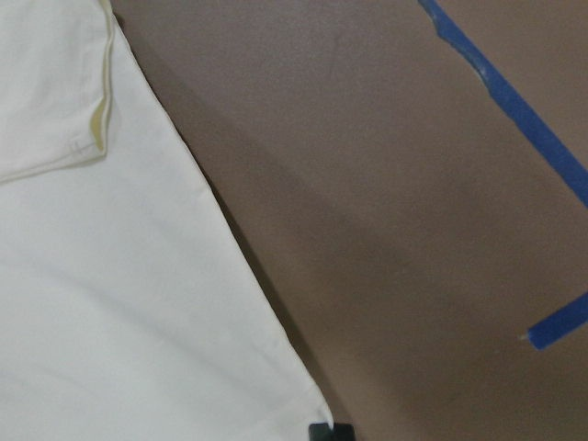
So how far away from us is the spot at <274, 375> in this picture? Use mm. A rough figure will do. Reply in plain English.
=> Roughly 214mm.
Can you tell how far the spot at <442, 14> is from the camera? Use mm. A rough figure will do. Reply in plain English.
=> I'd estimate 212mm.
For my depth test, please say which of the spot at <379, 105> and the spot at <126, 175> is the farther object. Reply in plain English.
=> That would be the spot at <126, 175>.
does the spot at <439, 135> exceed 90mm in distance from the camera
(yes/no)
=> Yes.
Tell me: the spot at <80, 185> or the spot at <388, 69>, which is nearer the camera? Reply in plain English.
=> It's the spot at <388, 69>.
